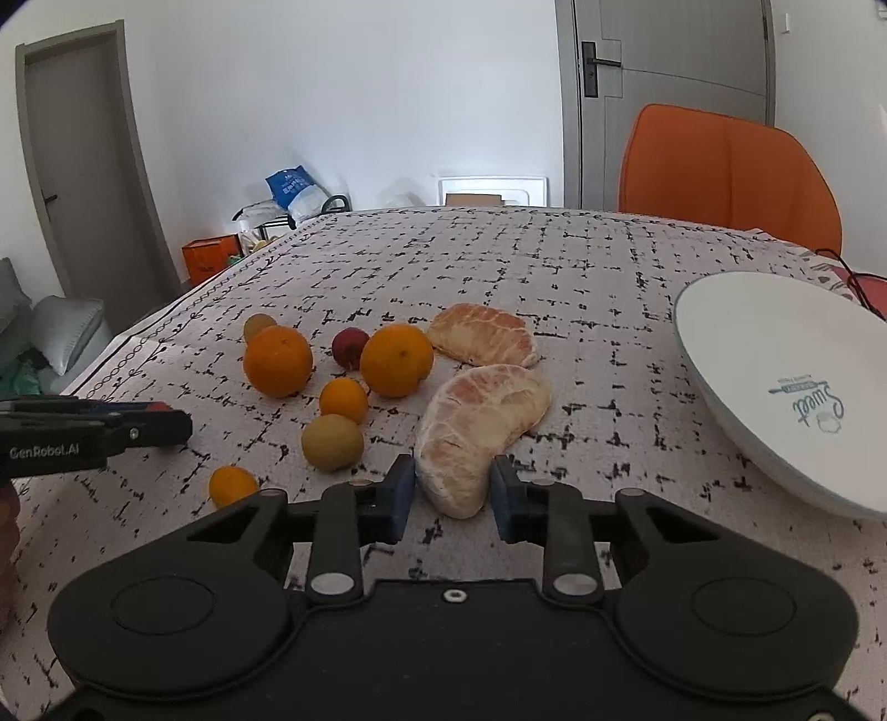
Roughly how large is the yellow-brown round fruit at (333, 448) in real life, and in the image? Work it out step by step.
Real span ≈ 2.5 cm
Edges: (324, 415), (339, 468)
Span in pixels = √((339 − 324)² + (468 − 415)²) = 55 px
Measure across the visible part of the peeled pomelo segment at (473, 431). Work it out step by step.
Real span ≈ 3.1 cm
Edges: (430, 402), (502, 451)
Span in pixels = √((502 − 430)² + (451 − 402)²) = 87 px
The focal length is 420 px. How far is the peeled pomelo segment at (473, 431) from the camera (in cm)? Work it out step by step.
Distance from the camera = focal length × real span / span in pixels = 420 × 3.1 / 87 = 15.0 cm
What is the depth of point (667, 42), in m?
1.043
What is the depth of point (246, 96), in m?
1.610
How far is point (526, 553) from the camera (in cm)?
14.0
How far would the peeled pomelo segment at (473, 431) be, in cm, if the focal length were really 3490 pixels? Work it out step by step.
Distance from the camera = focal length × real span / span in pixels = 3490 × 3.1 / 87 = 124.4 cm
